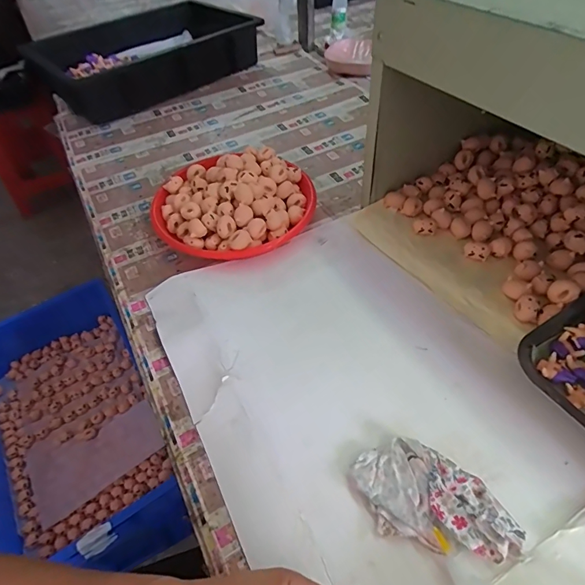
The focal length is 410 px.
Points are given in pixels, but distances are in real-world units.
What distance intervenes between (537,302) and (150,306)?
451mm

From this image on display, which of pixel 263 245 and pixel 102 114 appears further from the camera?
pixel 102 114

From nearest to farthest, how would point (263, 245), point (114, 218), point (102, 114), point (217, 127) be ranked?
point (263, 245) → point (114, 218) → point (217, 127) → point (102, 114)

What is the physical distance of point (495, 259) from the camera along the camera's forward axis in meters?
0.513

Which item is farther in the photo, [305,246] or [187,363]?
[305,246]

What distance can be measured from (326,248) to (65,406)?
82.6 cm

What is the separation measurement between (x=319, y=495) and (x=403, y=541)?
0.251ft

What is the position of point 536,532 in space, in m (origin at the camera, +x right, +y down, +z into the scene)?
(0.200, 0.197, 0.332)

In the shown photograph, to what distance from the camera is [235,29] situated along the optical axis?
87.2 cm

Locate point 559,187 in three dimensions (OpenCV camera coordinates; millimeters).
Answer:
(346, -136, 525)

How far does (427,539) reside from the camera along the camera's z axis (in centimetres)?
32.7

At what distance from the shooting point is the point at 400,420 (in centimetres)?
40.0

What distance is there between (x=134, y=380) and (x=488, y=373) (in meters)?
0.866

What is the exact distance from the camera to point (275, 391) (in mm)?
421

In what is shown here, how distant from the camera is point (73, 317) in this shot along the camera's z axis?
1.133 m

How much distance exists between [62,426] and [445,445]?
3.041 ft

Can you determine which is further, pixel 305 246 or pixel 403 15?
pixel 305 246

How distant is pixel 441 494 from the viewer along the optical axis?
0.343 m

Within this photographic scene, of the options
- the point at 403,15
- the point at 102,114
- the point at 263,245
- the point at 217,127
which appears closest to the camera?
the point at 403,15

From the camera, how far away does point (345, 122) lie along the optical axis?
775 millimetres

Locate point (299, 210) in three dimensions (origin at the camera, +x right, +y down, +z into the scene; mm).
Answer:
(10, -119, 586)

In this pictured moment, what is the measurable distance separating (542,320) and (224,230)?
1.284 feet

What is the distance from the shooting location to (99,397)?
1.020 metres
